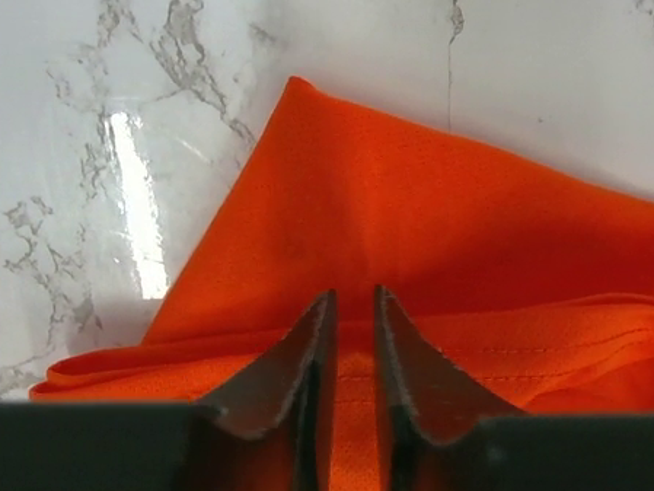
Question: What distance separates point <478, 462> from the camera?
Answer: 3.7 centimeters.

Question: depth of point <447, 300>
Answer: 16.2 centimeters.

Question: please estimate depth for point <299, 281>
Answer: 16.0 centimeters.

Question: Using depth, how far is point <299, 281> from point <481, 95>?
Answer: 7.4 centimeters.

